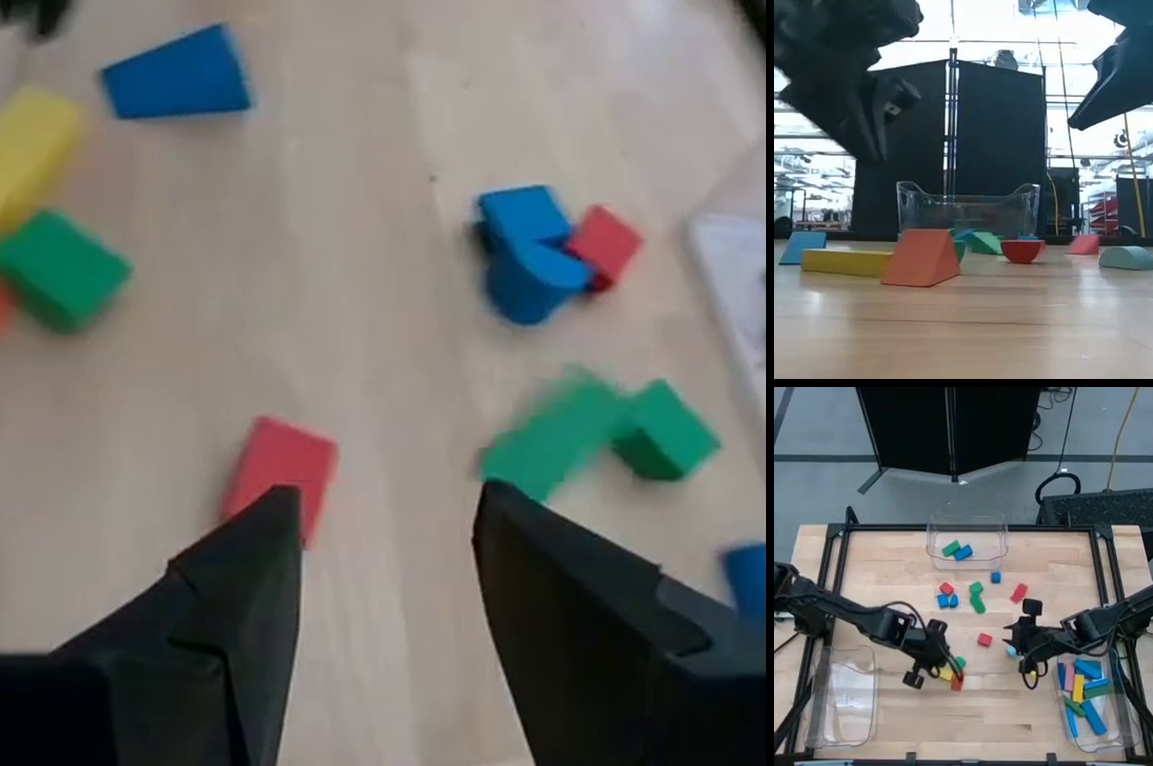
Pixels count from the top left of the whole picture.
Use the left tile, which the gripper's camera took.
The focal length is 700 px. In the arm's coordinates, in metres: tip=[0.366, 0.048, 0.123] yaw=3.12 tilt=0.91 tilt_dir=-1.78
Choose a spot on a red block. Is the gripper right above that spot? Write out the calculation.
Red block: pixel (278, 468)
Going straight down, the gripper lands at: (261, 656)
Error right in the image ≈ -0.001 m
Error up in the image ≈ 0.055 m
Image right, in the arm's axes = (cos(yaw), sin(yaw)) = (cos(3.12), sin(3.12)) = (-1.000, 0.022)
Image up, in the arm's axes = (-sin(yaw), cos(yaw)) = (-0.022, -1.000)
Move = error right · image right + error up · image up = -0.001 · (-1.000, 0.022) + 0.055 · (-0.022, -1.000) = (0.000, -0.055) m
Goal = tip + move = (0.366, 0.048) + (0.000, -0.055) = (0.366, -0.007) m
Length of the move = √(0.000² + (-0.055)²) = 0.055 m
Lined up (within 0.02 m)? 0.055 ≥ 0.02, so no
